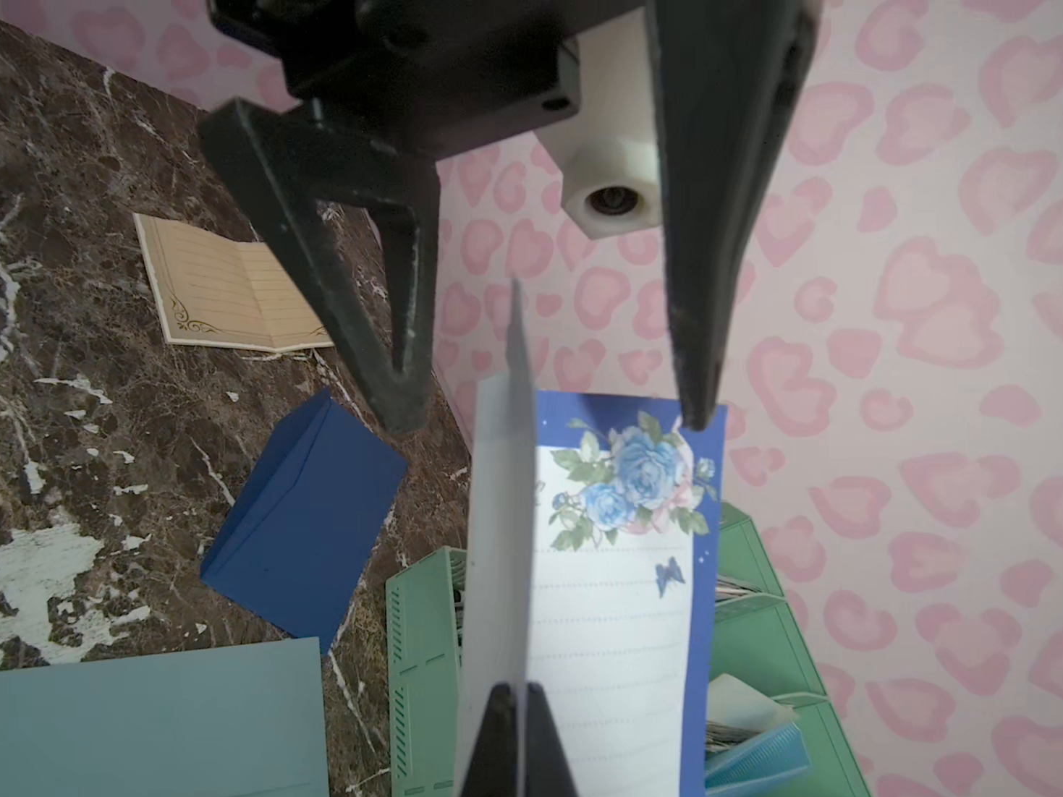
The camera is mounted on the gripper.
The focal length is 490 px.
**Estimate the physical length of the dark blue envelope from the picture. No need to be exact.**
21 cm

**Let me know whether the dark blue envelope exceeds 30 cm in width. Write 1 for yes and 0 for no.**
0

**How much distance separates the camera from the dark blue envelope? No need to be exact.**
41 cm

